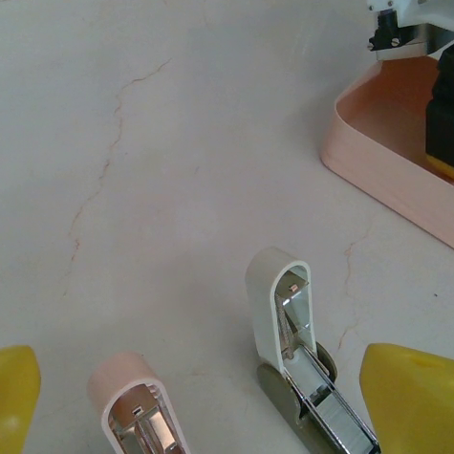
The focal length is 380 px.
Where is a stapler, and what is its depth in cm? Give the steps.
Pixel: (293, 349)
Opposite edges: (258, 376), (325, 350)
Size in the image = sqrt((325 - 258)^2 + (376 - 350)^2) = 72 px
True size ≈ 3.3 cm
Distance = focal length * true size / size in the image = 380 * 3.3 / 72 = 17.4 cm
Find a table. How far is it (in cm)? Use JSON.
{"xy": [31, 139], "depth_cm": 25.9}
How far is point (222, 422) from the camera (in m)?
0.172
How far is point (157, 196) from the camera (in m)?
0.242
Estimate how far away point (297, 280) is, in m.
0.146
